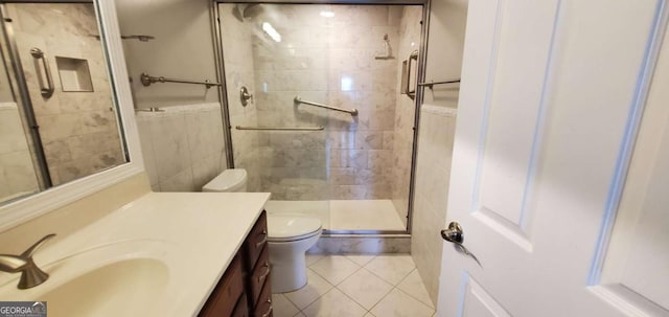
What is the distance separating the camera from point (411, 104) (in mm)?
2143

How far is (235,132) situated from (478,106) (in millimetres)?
1901

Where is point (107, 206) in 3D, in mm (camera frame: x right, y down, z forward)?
(-821, 174, 911)

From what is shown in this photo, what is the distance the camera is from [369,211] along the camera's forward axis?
266 cm

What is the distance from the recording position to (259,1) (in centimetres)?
179

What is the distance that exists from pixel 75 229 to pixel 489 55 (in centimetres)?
129

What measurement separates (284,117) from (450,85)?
1.52m

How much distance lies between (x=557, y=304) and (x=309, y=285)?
61.0 inches

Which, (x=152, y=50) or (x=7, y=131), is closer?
(x=7, y=131)

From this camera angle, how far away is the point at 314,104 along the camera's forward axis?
2.48 metres

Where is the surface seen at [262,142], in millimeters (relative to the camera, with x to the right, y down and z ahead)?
(-676, -148, 2381)

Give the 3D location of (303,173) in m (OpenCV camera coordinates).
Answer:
(-0.30, 0.14, 2.46)

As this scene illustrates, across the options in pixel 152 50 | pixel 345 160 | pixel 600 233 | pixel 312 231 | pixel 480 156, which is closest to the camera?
pixel 600 233

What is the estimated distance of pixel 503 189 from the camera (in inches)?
23.1

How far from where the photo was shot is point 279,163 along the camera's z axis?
95.7 inches

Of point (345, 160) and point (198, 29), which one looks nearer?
point (198, 29)

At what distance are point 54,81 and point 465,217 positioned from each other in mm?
1304

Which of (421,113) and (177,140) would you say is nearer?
(177,140)

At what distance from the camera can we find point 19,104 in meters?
0.69

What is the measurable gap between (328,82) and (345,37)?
0.47m

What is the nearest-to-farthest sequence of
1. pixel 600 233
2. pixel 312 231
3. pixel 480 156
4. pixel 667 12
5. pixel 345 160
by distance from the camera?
pixel 667 12 < pixel 600 233 < pixel 480 156 < pixel 312 231 < pixel 345 160

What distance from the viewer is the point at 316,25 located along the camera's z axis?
2.41 m

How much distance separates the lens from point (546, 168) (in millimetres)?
480
